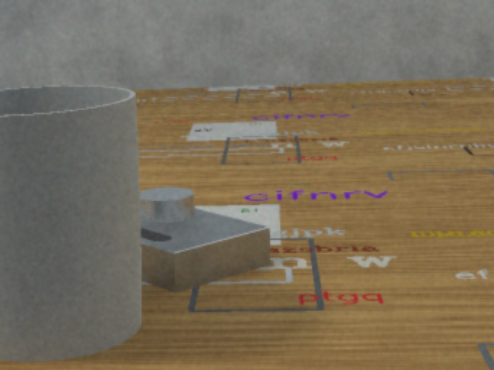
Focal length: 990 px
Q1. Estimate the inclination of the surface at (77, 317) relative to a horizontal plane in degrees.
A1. 87

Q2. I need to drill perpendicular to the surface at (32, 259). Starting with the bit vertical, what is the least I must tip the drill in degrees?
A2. 88

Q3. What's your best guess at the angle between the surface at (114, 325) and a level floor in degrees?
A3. 87

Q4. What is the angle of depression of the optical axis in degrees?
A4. 13

